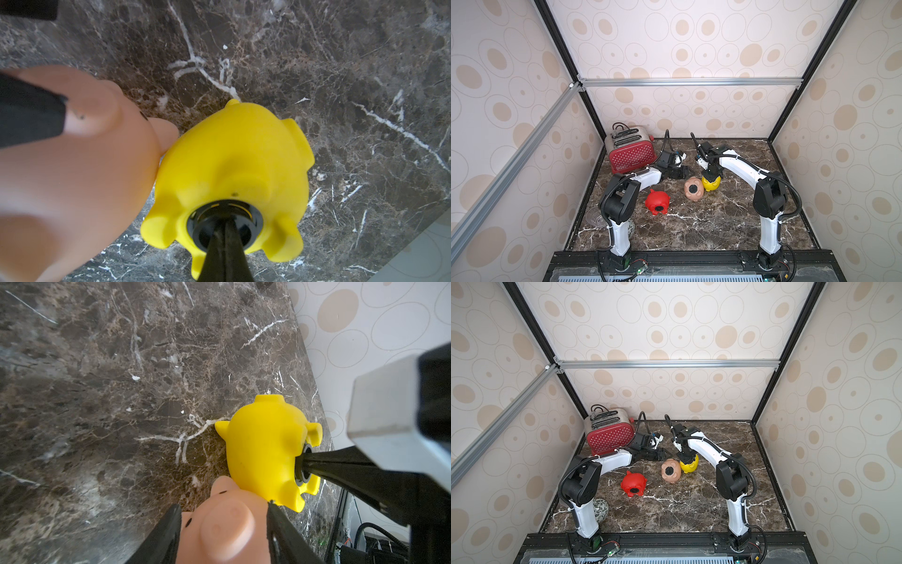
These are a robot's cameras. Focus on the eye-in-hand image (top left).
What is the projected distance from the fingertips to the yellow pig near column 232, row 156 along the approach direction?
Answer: 0.008m.
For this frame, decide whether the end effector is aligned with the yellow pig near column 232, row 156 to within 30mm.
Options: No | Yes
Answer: No
